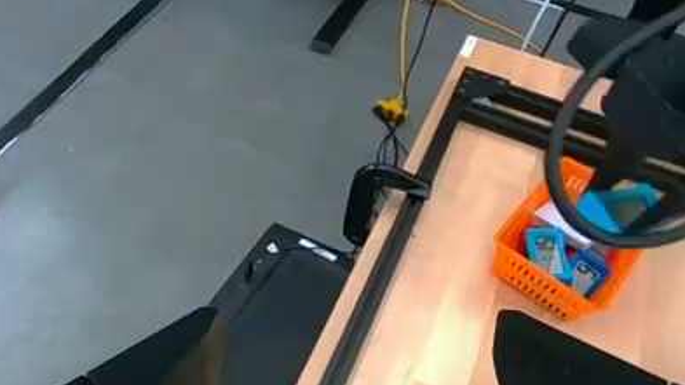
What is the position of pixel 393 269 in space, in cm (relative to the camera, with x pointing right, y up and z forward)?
(4.9, -7.6, 56.1)

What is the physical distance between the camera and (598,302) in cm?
52.5

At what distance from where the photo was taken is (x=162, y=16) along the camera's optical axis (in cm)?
226.1

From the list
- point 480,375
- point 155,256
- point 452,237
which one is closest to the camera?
point 480,375

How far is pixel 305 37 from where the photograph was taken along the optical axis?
224.5cm

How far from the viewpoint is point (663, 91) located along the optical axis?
0.320 meters

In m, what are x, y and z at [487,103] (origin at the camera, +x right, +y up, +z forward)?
(0.177, 0.108, 0.720)

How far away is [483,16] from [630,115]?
225.1 centimetres

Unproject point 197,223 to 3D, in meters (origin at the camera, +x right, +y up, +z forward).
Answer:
(-0.425, -0.092, 1.625)

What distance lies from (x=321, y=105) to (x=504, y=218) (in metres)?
1.437

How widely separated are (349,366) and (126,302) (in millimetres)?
1120

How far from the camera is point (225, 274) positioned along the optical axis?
60.02 inches

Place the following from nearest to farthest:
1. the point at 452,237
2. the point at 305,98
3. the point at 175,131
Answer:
the point at 452,237
the point at 175,131
the point at 305,98

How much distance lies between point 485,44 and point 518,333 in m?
0.782

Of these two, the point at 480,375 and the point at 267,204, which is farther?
the point at 267,204

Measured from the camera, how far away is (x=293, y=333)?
892mm

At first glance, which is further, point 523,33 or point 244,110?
point 523,33

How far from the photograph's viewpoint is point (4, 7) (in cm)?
219.7

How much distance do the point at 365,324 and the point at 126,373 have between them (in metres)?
0.455

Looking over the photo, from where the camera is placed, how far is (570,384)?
3.15 inches

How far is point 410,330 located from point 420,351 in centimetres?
2.2

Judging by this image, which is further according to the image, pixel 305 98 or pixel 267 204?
pixel 305 98

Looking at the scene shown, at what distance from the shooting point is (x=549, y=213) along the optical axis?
589 mm
